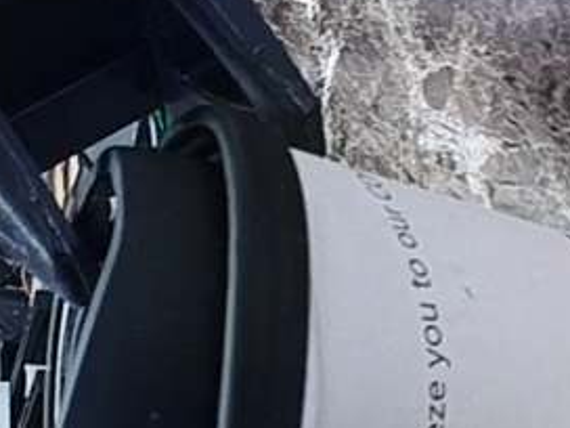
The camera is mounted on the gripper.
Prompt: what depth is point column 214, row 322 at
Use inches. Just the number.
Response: 3.5

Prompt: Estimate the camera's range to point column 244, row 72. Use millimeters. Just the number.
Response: 126

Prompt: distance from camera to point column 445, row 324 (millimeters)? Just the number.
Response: 99

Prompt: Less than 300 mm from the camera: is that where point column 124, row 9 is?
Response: Yes

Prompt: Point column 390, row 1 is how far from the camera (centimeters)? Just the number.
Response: 27.2

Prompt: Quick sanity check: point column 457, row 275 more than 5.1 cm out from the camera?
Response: Yes

